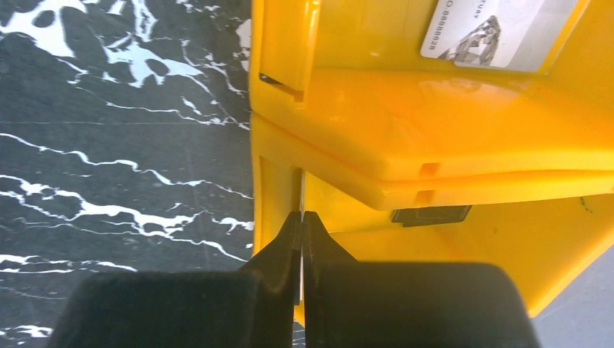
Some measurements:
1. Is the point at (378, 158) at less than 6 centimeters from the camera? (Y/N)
N
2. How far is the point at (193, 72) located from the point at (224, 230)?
Straight line: 11 centimeters.
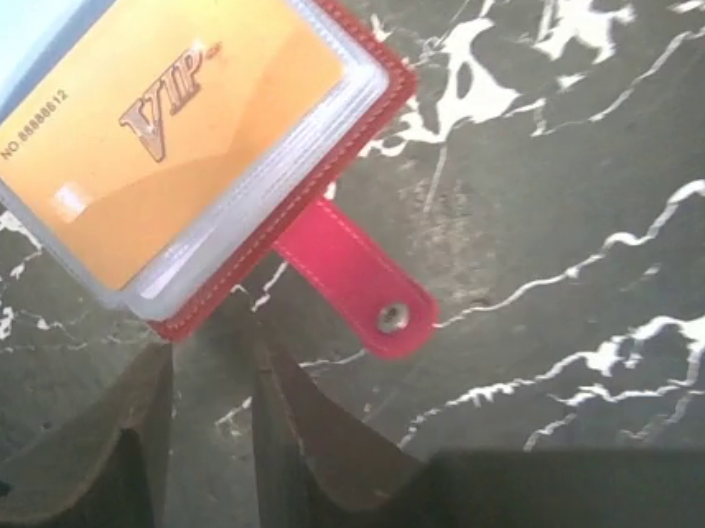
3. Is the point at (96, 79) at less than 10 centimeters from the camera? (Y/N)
N
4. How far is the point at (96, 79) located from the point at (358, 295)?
Straight line: 9 centimeters.
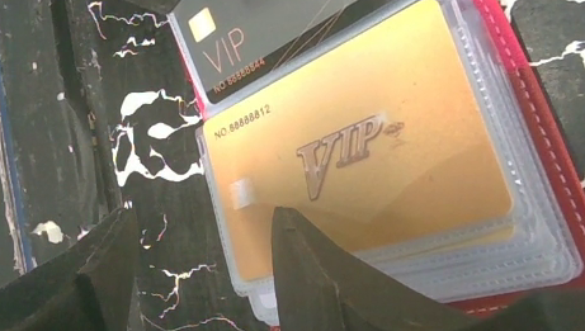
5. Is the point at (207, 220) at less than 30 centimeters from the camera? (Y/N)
Y
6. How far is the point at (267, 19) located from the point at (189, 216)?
Straight line: 9 centimeters.
